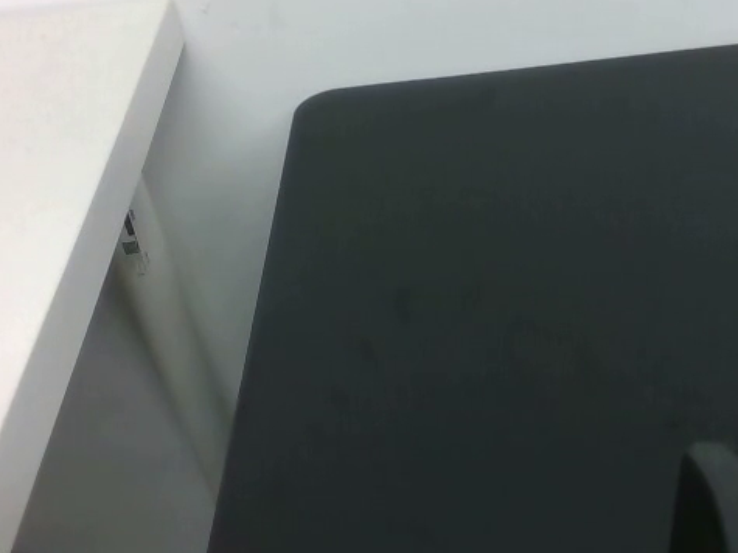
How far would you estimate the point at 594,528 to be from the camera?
395mm

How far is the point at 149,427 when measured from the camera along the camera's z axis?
0.934 m

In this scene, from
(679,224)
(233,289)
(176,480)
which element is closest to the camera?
(679,224)

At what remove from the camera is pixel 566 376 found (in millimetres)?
464

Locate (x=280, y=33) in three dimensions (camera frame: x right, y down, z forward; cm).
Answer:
(-6.5, -17.8, 69.2)

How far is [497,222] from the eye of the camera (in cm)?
57.2

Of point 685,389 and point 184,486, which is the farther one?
point 184,486

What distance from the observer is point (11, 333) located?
0.462m

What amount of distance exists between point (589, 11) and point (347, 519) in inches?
17.03

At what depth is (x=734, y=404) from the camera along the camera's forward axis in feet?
1.431

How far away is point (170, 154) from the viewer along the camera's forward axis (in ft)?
2.490

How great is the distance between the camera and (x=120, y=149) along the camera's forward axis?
0.584 metres

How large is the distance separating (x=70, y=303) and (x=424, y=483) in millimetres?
206

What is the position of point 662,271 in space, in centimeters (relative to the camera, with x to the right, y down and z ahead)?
(16.1, -0.3, 51.6)

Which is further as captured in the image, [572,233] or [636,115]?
[636,115]

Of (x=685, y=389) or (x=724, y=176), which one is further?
(x=724, y=176)

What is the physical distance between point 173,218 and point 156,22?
17.0cm

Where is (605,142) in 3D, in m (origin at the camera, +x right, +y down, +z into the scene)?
(0.157, -0.090, 0.627)

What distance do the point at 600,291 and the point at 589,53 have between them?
10.26 inches

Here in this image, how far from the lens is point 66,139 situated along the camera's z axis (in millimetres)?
594

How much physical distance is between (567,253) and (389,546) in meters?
0.215

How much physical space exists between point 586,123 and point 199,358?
0.417 metres

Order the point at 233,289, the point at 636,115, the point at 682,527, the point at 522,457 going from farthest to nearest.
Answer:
the point at 233,289
the point at 636,115
the point at 522,457
the point at 682,527
